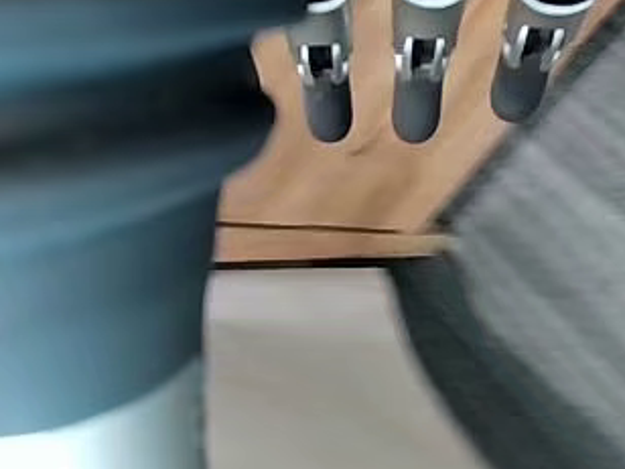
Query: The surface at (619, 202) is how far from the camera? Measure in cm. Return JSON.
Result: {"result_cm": 73.7}
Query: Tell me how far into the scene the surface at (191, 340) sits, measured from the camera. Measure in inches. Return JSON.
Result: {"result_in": 3.3}
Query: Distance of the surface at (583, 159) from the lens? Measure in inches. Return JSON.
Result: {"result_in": 30.2}
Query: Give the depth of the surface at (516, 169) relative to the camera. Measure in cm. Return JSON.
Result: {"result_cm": 82.0}
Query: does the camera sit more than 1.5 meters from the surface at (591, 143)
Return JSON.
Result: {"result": false}
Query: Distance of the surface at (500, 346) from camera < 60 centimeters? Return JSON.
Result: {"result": false}
